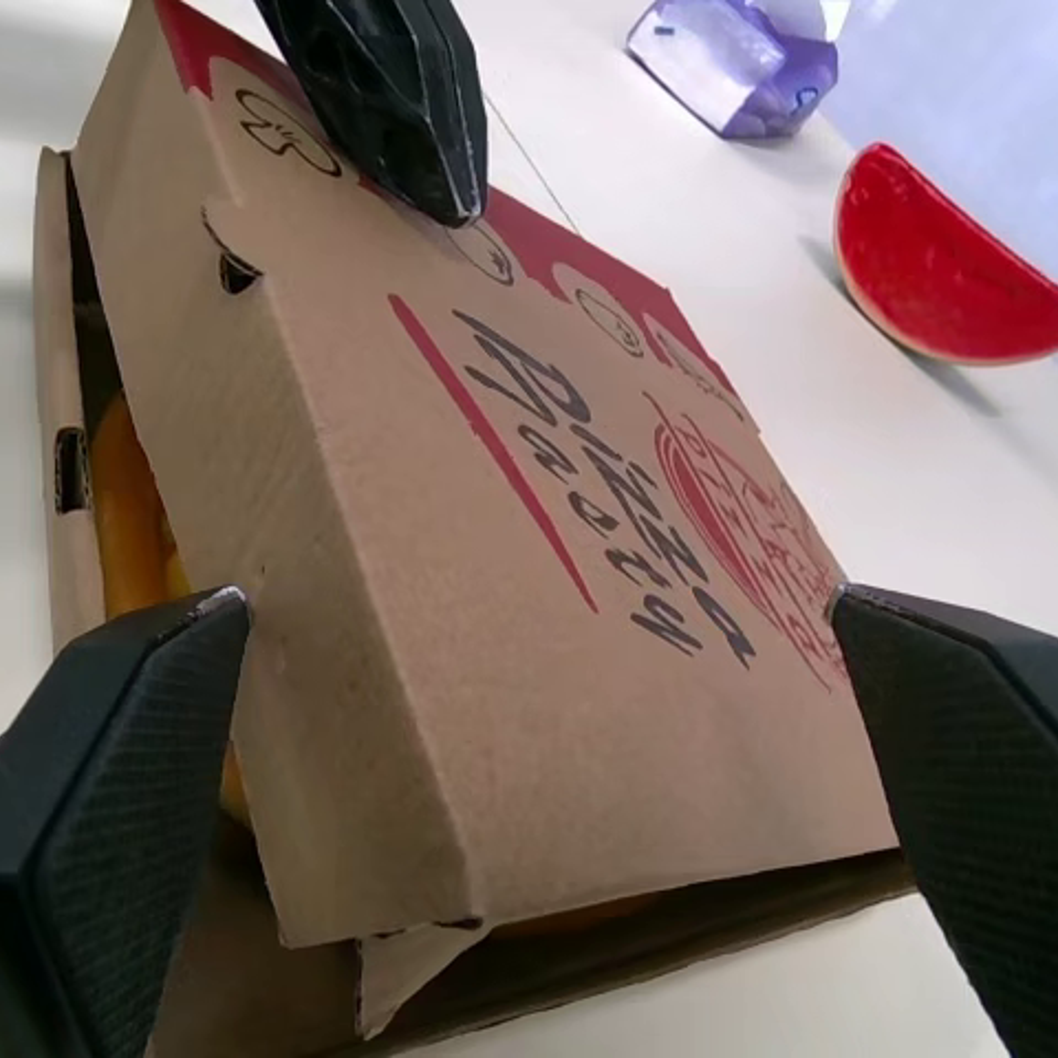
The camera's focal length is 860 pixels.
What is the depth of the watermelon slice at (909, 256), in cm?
43.5
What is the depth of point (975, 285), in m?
0.425
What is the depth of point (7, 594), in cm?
15.8
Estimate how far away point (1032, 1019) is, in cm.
6.8
